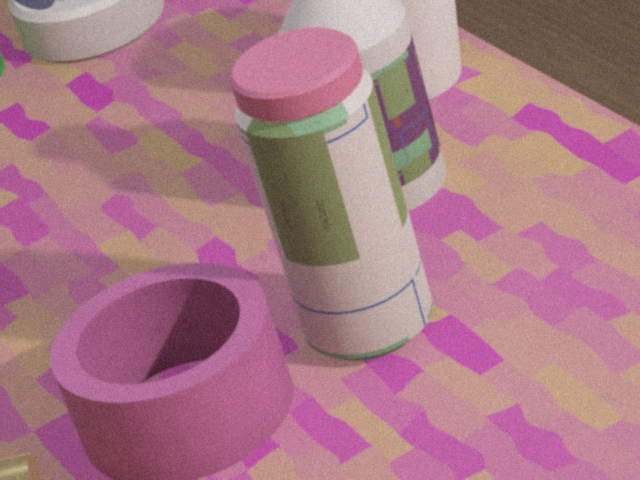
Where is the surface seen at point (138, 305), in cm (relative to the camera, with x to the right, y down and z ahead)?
(-8.4, 3.0, 97.9)

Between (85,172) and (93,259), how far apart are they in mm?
91

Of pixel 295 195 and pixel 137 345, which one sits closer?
pixel 295 195

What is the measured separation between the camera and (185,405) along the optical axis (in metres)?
0.91

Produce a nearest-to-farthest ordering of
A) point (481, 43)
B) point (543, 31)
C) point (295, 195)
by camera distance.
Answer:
point (295, 195) < point (481, 43) < point (543, 31)

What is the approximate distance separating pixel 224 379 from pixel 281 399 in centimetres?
4.3

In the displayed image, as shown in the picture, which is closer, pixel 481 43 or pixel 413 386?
pixel 413 386

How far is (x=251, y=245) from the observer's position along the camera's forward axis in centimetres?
107.1

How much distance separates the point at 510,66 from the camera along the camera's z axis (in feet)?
3.79

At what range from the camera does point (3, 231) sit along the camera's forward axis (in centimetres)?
114.4

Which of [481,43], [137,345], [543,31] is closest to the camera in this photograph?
[137,345]

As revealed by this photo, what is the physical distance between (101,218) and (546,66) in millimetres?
1687

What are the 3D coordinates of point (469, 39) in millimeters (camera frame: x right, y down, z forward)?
(84, -112, 1190)

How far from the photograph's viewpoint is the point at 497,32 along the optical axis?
9.377 feet

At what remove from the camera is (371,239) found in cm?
92.9

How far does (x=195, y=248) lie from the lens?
1.08m

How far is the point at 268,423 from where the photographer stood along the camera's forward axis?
93.6cm

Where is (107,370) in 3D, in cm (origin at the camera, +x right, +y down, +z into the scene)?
(-9.8, 6.0, 97.7)

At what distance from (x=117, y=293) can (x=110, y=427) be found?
0.266ft

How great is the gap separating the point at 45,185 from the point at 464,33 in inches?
9.84

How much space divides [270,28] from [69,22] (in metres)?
0.12

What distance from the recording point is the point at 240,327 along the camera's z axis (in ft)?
3.05

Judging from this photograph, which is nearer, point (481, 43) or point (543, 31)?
point (481, 43)
